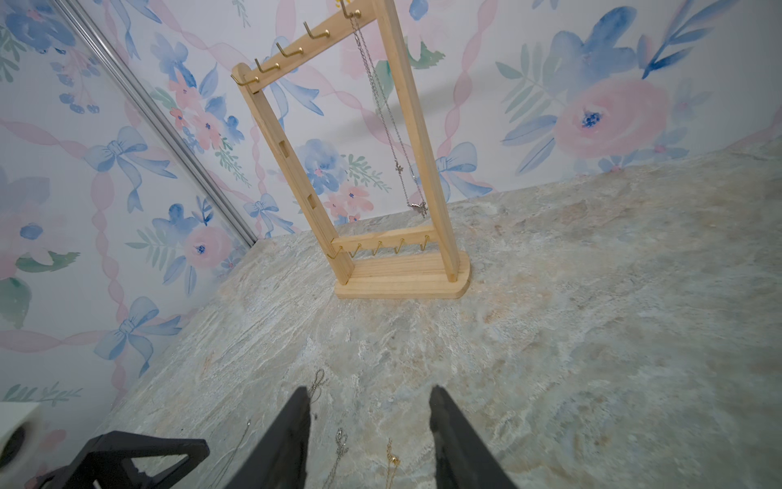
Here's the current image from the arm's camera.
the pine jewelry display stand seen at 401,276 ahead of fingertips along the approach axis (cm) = 34
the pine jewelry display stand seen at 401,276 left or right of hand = right
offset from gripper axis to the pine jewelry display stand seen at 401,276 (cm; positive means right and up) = (5, -17)
